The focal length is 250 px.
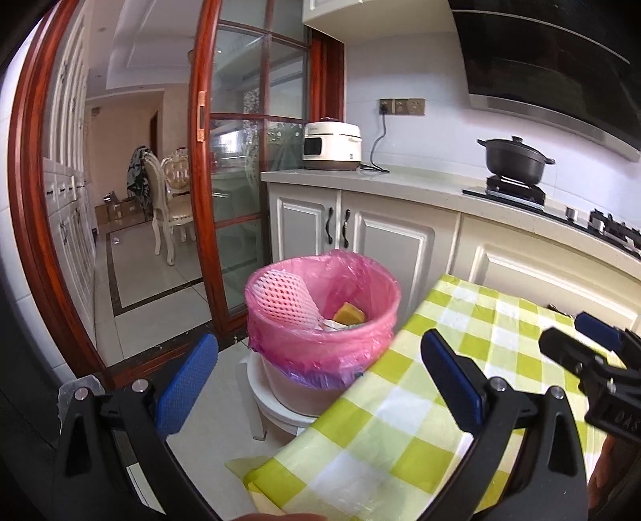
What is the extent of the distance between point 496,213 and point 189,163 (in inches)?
41.75

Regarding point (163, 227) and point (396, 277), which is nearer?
point (396, 277)

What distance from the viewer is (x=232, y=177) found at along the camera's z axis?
1.035 m

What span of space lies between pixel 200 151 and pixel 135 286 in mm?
1445

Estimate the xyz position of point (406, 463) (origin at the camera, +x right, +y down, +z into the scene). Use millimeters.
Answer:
(90, 206, 181)

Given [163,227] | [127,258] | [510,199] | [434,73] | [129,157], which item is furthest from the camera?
[129,157]

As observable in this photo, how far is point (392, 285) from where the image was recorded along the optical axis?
1.241 ft

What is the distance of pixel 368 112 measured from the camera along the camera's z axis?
1146mm

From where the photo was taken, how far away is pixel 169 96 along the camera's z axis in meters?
3.040

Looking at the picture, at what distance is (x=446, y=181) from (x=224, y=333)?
1.352 metres

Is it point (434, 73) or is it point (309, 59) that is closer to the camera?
point (434, 73)

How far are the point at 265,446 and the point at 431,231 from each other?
88.1 centimetres

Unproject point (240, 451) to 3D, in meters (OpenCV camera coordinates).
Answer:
(-0.280, 0.665, 0.654)

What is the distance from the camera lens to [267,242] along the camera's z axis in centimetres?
133.6

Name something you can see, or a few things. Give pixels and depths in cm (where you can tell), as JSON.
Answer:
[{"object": "bin", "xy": [320, 321], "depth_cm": 42.2}, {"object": "sponge", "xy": [350, 313], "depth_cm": 46.1}, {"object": "white stool", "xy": [276, 409], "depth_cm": 39.6}, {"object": "foam net", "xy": [284, 299]}, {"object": "floor", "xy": [152, 289], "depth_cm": 160.5}]

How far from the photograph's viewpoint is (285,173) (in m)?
0.885

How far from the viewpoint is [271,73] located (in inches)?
37.72

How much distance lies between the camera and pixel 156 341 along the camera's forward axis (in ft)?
3.630
